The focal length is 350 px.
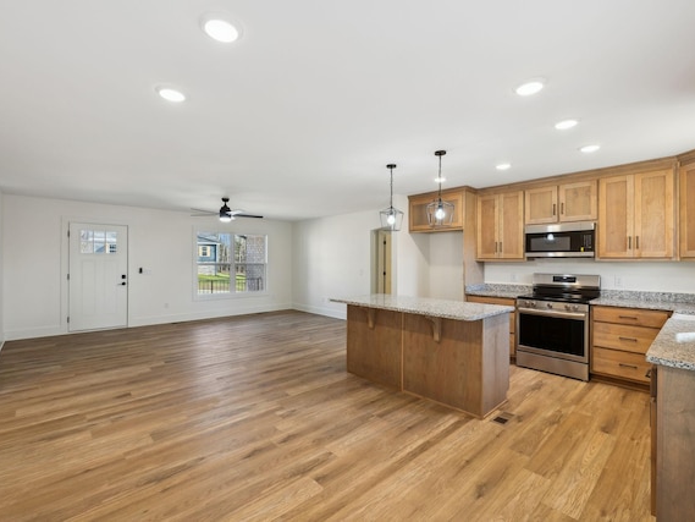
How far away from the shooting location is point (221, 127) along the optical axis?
2832mm

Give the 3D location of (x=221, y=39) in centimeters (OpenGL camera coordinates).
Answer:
(-60, 106, -168)

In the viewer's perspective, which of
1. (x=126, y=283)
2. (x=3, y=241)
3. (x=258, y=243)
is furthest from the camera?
(x=258, y=243)

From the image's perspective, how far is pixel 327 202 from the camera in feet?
20.7

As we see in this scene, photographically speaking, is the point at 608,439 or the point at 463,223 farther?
the point at 463,223

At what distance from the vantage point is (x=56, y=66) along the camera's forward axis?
1.93 metres

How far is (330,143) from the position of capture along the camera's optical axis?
3.17 meters

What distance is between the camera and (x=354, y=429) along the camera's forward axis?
2.79m

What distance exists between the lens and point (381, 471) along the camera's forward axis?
2250 mm

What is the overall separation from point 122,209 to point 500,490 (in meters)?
7.38

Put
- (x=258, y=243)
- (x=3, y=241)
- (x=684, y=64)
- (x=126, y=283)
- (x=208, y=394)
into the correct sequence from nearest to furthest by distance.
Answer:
(x=684, y=64)
(x=208, y=394)
(x=3, y=241)
(x=126, y=283)
(x=258, y=243)

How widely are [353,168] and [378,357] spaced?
2.13 m

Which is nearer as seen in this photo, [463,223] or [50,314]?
[463,223]

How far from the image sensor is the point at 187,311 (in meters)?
7.64

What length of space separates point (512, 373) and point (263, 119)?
3840 mm

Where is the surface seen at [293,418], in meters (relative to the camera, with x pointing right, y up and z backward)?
(-0.46, -1.34, -2.98)

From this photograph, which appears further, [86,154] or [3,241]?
[3,241]

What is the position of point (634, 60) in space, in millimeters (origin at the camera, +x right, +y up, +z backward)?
(1507, 1052, -1843)

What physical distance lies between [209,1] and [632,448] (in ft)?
12.2

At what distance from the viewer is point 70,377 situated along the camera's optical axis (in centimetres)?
402

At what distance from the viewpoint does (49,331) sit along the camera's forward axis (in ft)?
19.8

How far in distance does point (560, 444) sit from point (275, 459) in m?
2.06

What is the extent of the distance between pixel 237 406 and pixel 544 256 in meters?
3.97
